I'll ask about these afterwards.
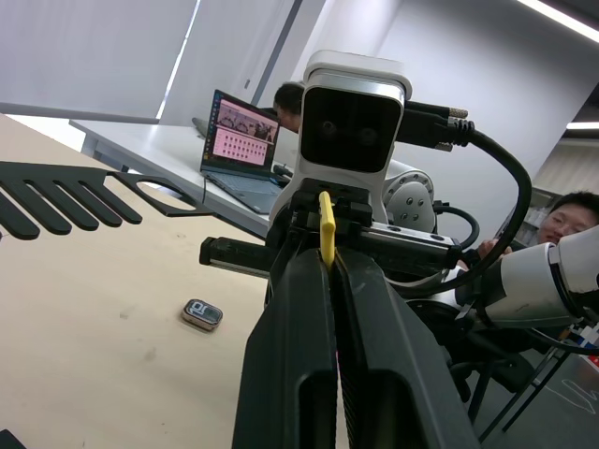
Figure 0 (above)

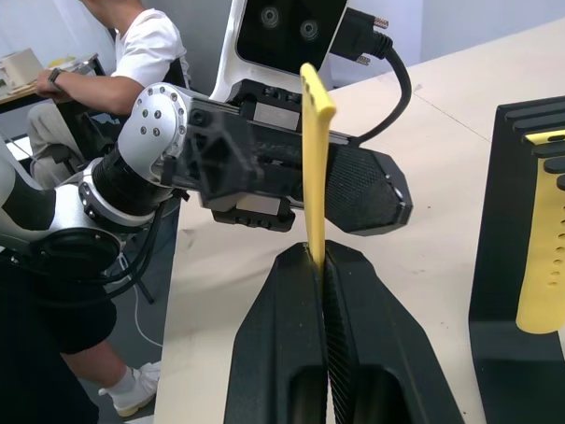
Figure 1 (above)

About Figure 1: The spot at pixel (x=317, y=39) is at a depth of 0.171 m.
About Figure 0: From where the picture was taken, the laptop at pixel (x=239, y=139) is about 1.103 m away.
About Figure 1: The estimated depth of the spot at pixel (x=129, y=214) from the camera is 0.304 m.
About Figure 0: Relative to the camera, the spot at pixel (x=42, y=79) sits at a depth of 0.959 m.
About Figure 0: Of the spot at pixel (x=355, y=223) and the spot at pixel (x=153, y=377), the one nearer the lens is the spot at pixel (x=355, y=223).
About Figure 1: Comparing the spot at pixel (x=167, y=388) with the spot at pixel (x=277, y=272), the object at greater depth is the spot at pixel (x=167, y=388).
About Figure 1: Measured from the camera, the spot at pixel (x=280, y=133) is 0.176 m away.
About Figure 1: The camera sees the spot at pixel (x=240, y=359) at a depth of 0.063 m.
